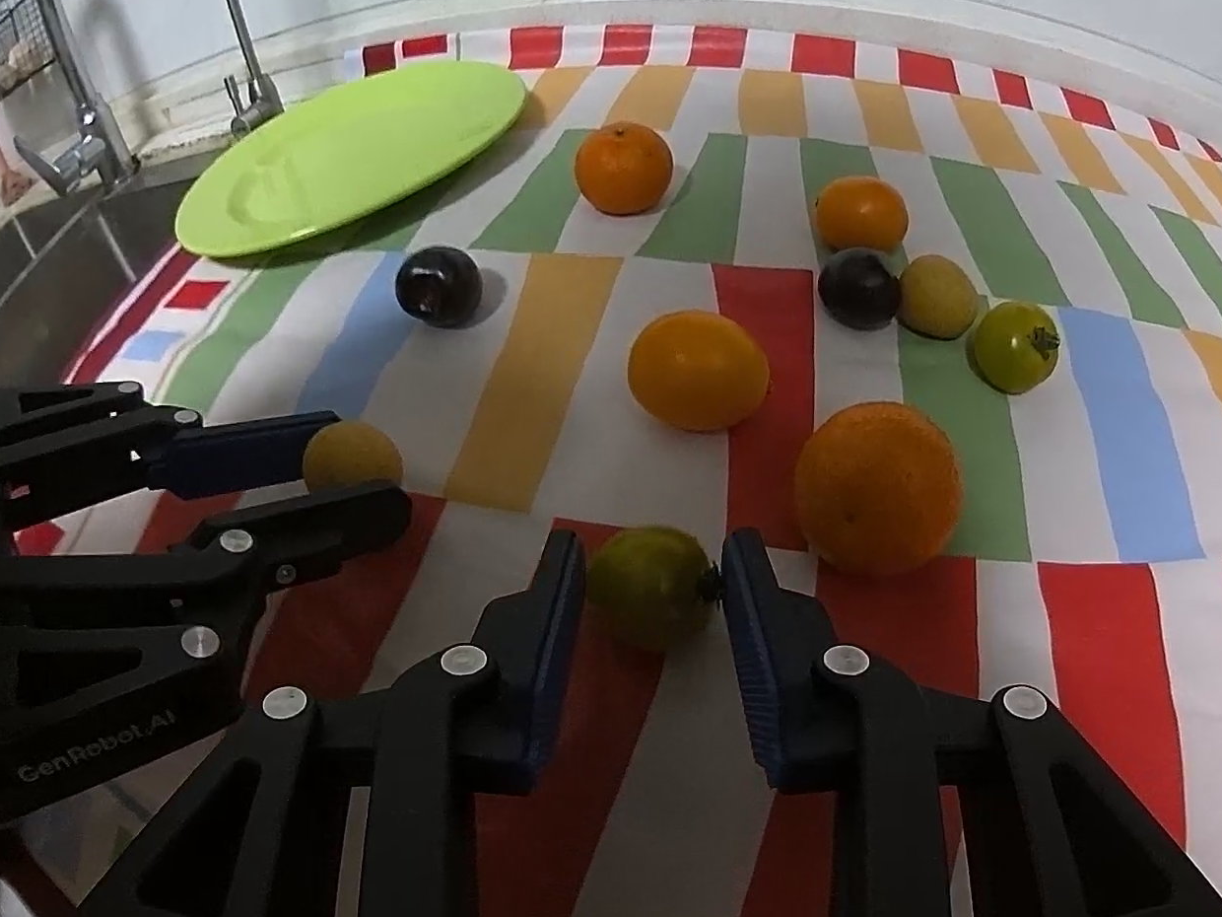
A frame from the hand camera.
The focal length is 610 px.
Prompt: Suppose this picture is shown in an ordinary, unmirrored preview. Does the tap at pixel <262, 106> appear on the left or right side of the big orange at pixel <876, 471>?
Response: Left

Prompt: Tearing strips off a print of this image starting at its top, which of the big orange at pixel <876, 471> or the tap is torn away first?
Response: The tap

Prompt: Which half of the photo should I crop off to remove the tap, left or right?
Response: Left

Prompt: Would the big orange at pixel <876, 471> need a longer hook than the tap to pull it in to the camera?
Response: No

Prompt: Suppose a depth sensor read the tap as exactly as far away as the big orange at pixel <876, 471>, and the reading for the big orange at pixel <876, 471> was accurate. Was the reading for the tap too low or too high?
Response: Too low

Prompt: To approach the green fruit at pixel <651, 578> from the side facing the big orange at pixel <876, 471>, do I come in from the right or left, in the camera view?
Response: Right

